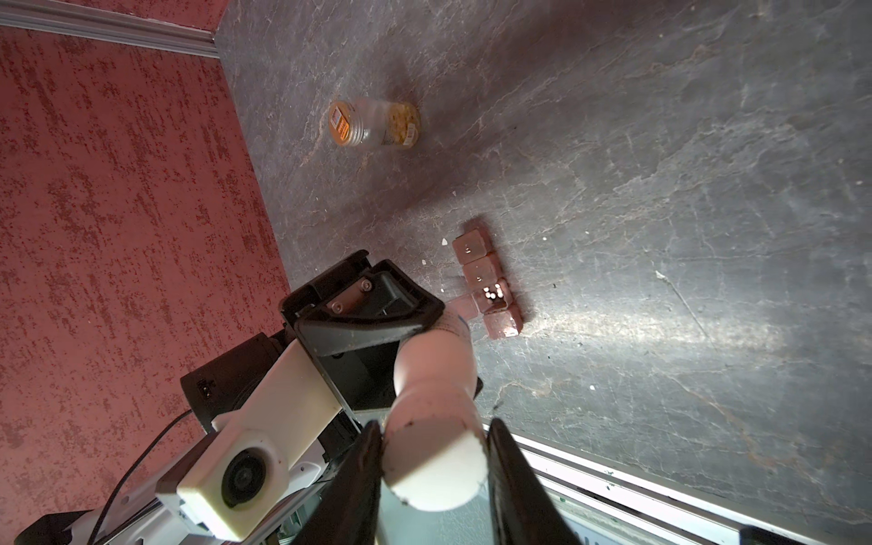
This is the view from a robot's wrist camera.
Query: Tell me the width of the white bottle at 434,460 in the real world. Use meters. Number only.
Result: 0.027
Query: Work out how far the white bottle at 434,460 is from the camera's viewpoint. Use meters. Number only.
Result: 0.088
